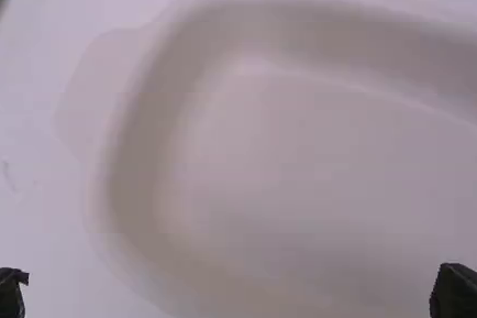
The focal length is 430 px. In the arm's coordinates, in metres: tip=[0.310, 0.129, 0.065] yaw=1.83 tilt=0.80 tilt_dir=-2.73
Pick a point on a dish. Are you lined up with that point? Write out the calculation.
Dish: pixel (314, 12)
Going straight down, the gripper lands at: (265, 288)
Gap right in the image: about 0.028 m
Gap up in the image: about 0.115 m
Image right, in the arm's axes = (cos(yaw), sin(yaw)) = (cos(1.83), sin(1.83)) = (-0.256, 0.967)
Image up, in the arm's axes = (-sin(yaw), cos(yaw)) = (-0.967, -0.256)
Move = gap right * image right + gap up * image up = 0.028 * (-0.256, 0.967) + 0.115 * (-0.967, -0.256) = (-0.118, -0.002) m
Goal = tip + move = (0.310, 0.129) + (-0.118, -0.002) = (0.192, 0.127) m
Length of the move = sqrt((-0.118)^2 + (-0.002)^2) = 0.118 m
Lined up (within 0.02 m)? 0.118 >= 0.02, so no
